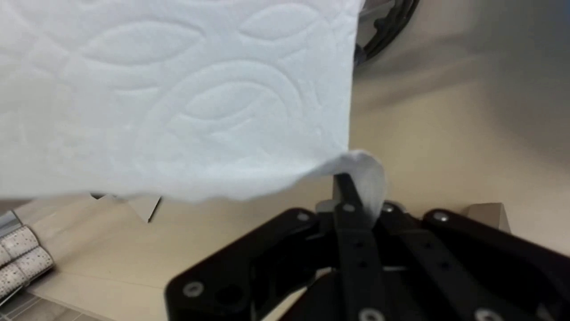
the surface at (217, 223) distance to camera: 51.6 cm.
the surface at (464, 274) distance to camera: 8.2 cm.
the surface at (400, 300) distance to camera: 8.3 cm.
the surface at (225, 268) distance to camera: 9.3 cm.
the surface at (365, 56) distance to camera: 26.3 cm.
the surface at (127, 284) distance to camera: 87.9 cm.
